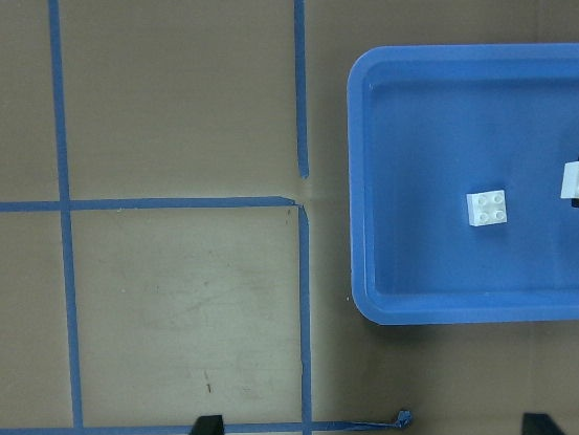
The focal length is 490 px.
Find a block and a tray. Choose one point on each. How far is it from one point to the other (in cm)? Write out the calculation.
Block: pixel (487, 209), depth: about 47.9 cm
Tray: pixel (452, 122), depth: about 49.1 cm
Difference in the image plane: about 9.4 cm
Depth difference = 49.1 - 47.9 = 1.2 cm
Total distance = sqrt(difference in the image plane^2 + depth difference^2) = sqrt(9.4^2 + 1.2^2) = 9.5 cm
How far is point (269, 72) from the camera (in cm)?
48.4
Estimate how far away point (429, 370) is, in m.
0.515
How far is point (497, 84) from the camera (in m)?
0.488
